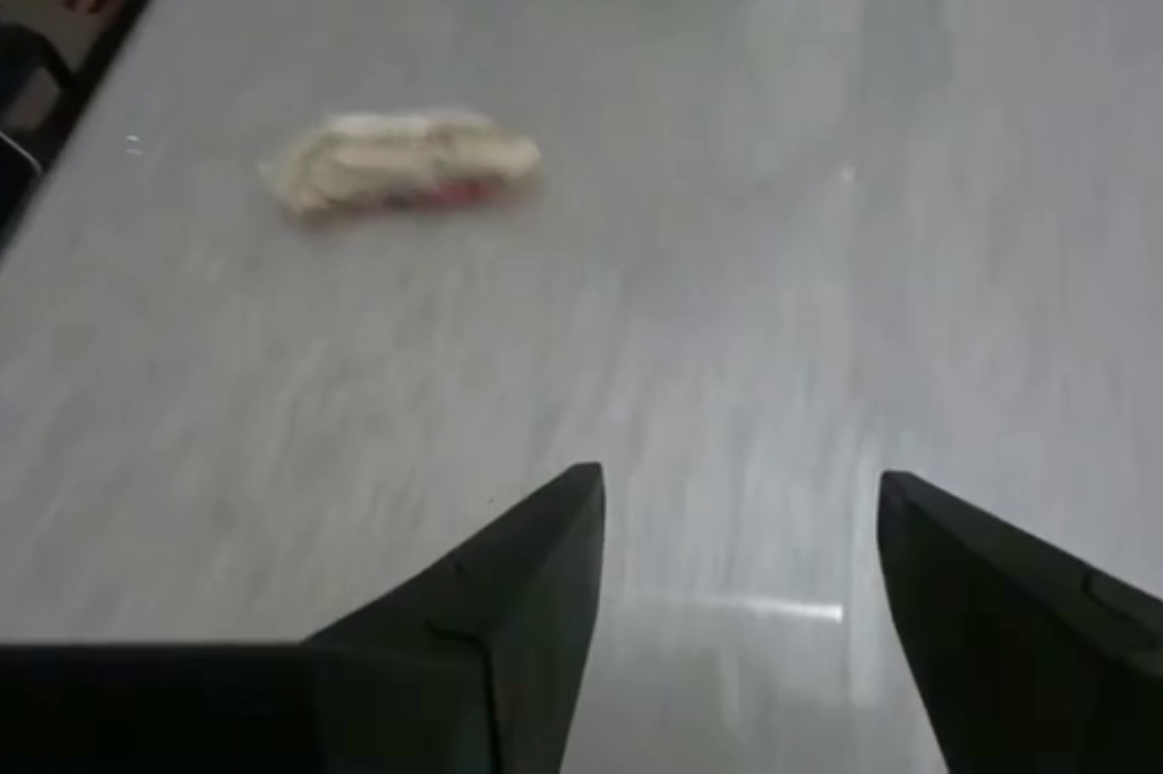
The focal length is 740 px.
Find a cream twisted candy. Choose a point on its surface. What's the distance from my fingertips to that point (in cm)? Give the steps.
Where the fingertips would meet: pixel (749, 495), depth ≈ 10.9 cm
Cream twisted candy: pixel (419, 155), depth ≈ 21.8 cm
Forward = object depth − fingertip depth = 21.8 − 10.9 = 10.9 cm
Right of the fingertips ≈ -8.8 cm
Down from the fingertips ≈ -8.3 cm
Straight-line distance = √(forward² + right² + down²) = √(10.9² + (-8.8)² + (-8.3)²) = 16.3 cm
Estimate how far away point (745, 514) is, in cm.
19.4
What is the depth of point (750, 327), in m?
0.218
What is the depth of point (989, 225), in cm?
23.4
